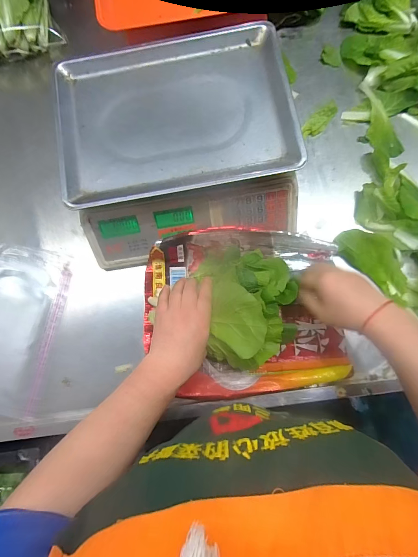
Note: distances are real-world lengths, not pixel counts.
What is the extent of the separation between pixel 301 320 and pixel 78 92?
0.486m

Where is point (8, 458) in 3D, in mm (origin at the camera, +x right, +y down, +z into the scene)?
(-289, 259, 426)

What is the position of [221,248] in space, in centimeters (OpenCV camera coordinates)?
(2.0, -4.9, 47.5)

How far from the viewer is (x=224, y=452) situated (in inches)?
9.01

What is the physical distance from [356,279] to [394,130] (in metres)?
0.343

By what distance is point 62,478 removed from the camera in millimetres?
275

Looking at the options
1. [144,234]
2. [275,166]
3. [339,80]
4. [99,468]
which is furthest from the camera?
[339,80]

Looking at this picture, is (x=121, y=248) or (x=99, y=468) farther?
(x=121, y=248)

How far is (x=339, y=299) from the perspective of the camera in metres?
0.350

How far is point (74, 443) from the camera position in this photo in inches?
11.77

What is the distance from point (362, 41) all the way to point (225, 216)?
1.441 feet

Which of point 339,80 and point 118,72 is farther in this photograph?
point 339,80

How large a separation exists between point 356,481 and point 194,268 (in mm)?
360

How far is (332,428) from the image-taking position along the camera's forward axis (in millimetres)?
244

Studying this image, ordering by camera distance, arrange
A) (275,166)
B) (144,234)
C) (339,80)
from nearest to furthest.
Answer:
(275,166)
(144,234)
(339,80)

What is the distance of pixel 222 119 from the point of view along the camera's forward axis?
0.432 meters

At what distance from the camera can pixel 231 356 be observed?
403mm

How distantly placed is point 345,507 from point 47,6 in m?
0.828

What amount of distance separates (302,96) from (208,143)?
0.240m

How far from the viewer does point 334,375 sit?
42.5 cm

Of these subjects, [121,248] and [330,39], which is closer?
[121,248]

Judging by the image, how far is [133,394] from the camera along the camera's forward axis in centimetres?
33.8

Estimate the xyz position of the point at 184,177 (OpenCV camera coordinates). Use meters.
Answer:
(-0.035, -0.141, 0.414)
